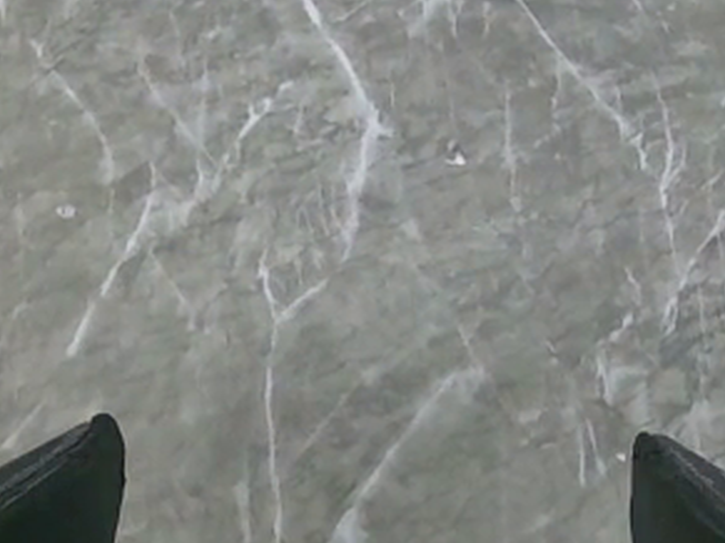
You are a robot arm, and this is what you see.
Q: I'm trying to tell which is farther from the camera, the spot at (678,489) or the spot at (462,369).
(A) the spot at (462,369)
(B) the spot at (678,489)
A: A
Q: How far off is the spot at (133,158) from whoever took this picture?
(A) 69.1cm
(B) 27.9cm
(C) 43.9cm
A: C
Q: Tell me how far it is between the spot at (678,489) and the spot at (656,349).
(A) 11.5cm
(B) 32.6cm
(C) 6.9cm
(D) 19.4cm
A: B
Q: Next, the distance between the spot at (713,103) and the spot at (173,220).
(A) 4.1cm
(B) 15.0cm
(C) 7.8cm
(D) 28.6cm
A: D
